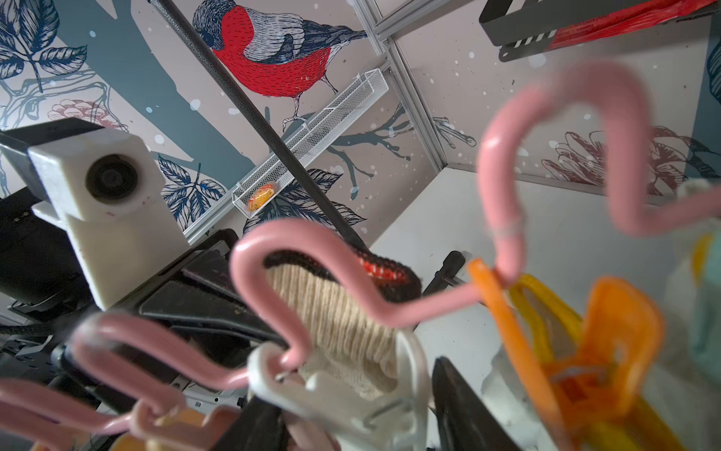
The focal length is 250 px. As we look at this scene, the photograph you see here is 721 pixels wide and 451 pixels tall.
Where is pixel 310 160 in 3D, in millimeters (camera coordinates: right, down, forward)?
(-121, -139, 602)

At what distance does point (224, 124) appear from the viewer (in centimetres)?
59.6

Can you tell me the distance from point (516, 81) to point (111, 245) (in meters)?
0.66

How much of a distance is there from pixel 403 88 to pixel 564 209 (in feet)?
1.64

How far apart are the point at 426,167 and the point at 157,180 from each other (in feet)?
2.75

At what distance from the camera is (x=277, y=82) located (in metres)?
0.62

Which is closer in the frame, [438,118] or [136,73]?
[136,73]

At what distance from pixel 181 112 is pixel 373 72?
44.3 centimetres

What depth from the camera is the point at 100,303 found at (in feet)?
0.43

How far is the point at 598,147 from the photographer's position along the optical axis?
1.582 feet

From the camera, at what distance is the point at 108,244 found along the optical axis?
0.12 metres

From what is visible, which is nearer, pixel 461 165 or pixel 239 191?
pixel 239 191

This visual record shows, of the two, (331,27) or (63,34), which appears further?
(331,27)

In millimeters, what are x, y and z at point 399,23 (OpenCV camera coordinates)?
(88, -432, 587)

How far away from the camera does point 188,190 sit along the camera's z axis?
0.60 m

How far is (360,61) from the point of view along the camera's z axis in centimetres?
68.6

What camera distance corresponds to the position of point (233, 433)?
2.49 inches

